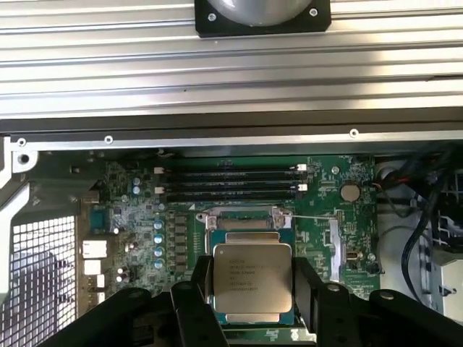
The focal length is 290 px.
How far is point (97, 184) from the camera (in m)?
0.307
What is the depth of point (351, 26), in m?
0.340
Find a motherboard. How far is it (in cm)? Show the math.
Pixel: (262, 211)
Edge pixels: (114, 242), (376, 239)
Apparent size = √((376 - 114)² + (242 - 239)²) = 262 px
Real size ≈ 28.4 cm
Depth = focal length × real size / apparent size = 290 × 28.4 / 262 = 31.4 cm
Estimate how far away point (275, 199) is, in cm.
30.5
